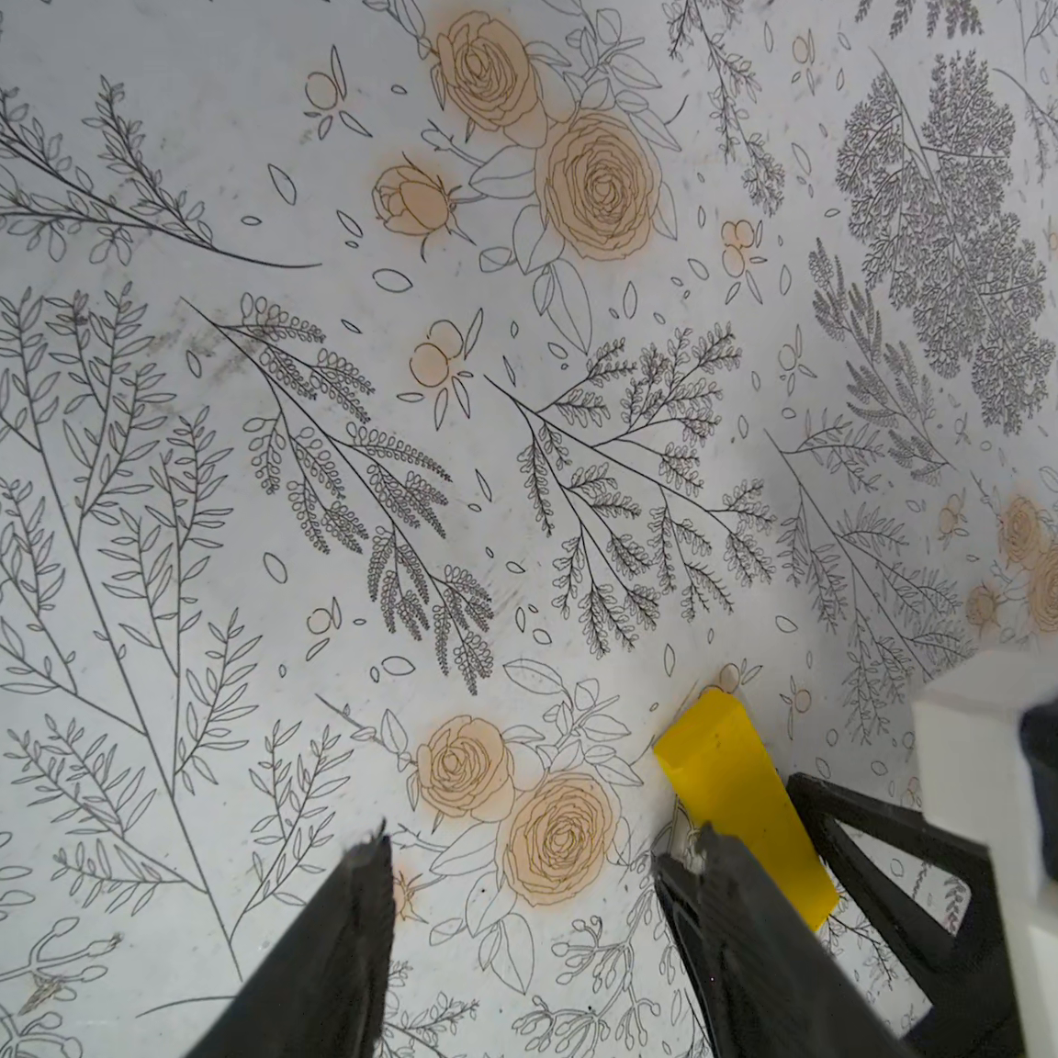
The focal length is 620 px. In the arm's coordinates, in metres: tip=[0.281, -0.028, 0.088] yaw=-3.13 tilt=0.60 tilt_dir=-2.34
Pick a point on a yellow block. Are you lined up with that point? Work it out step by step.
Yellow block: at (712, 753)
Going straight down, the gripper lands at: (408, 700)
Gap right in the image ≈ 0.092 m
Gap up in the image ≈ -0.026 m
Image right, in the arm's axes = (cos(yaw), sin(yaw)) = (cos(-3.13), sin(-3.13)) = (-1.000, -0.012)
Image up, in the arm's axes = (-sin(yaw), cos(yaw)) = (0.012, -1.000)
Move = gap right * image right + gap up * image up = 0.092 * (-1.000, -0.012) + (-0.026) * (0.012, -1.000) = (-0.092, 0.025) m
Target = tip + move = (0.281, -0.028) + (-0.092, 0.025) = (0.189, -0.003) m
Distance to move = sqrt((-0.092)^2 + 0.025^2) = 0.095 m
Lined up (within 0.02 m)? 0.095 >= 0.02, so no
